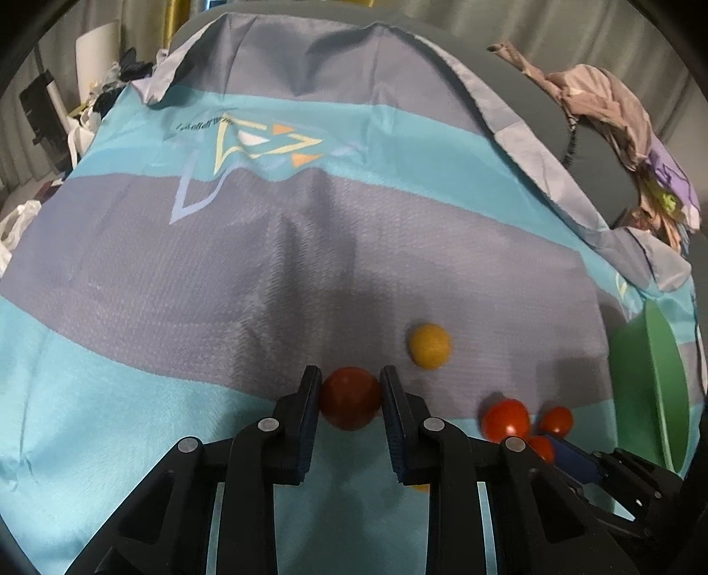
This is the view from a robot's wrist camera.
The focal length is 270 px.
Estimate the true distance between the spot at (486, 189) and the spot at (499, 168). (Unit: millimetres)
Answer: Best guess: 98 millimetres.
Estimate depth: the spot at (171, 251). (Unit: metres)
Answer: It's 0.157 metres away.
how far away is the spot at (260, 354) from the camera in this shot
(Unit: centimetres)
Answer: Roughly 12.1 centimetres from the viewpoint.
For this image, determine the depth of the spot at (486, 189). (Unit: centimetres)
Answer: Somewhere near 29.4 centimetres.
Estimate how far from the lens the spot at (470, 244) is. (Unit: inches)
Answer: Close to 8.0 inches.
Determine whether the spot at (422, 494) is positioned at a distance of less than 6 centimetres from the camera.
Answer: no
